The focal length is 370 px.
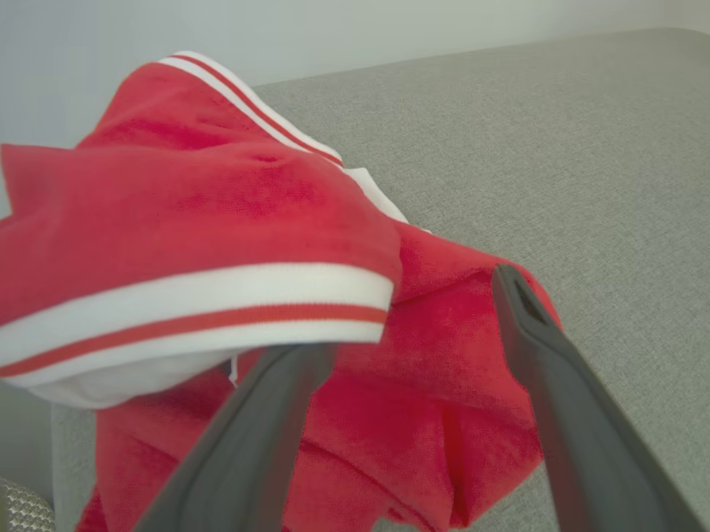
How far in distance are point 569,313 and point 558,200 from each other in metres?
0.10

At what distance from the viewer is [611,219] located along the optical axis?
236mm

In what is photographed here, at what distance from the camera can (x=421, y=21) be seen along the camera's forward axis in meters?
0.49

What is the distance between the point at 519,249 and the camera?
22.0 cm

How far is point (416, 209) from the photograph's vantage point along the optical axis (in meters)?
0.24

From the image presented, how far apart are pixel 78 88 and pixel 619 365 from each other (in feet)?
1.94

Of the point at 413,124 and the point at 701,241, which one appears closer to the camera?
the point at 701,241

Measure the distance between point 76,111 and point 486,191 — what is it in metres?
0.50

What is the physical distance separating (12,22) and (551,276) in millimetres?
549

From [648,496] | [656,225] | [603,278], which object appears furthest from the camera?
[656,225]

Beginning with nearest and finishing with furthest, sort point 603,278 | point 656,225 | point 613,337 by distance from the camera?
point 613,337, point 603,278, point 656,225

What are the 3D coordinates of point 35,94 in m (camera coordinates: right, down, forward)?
(-0.362, -0.195, 0.441)

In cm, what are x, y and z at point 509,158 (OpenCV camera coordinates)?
(12.2, -8.5, 27.6)

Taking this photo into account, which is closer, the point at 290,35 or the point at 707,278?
the point at 707,278

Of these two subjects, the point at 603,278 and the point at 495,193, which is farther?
the point at 495,193

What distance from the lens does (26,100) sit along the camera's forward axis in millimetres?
444

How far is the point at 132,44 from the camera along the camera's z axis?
428 mm

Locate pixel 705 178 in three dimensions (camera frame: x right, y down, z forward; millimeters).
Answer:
(273, -69, 250)

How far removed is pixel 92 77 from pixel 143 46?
70mm

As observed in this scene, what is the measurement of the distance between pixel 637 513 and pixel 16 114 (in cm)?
62.9

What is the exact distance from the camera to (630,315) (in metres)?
0.19

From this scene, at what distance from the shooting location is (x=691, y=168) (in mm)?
257

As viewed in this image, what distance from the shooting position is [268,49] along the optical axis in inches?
18.45
